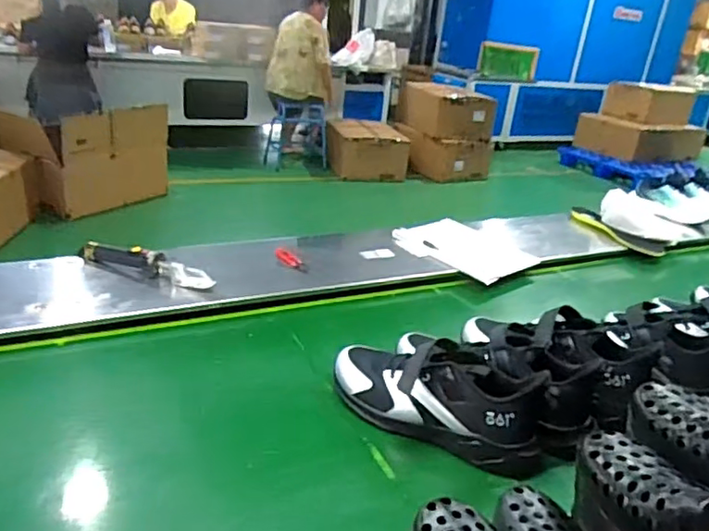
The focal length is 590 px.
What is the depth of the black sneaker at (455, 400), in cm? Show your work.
Edge pixels: (335, 360), (537, 428)
Real span across the view: about 27.4 cm
Span in pixels = sqrt((537 - 335)^2 + (428 - 360)^2) = 213 px
Distance = focal length * real span / span in pixels = 590 * 27.4 / 213 = 75.9 cm
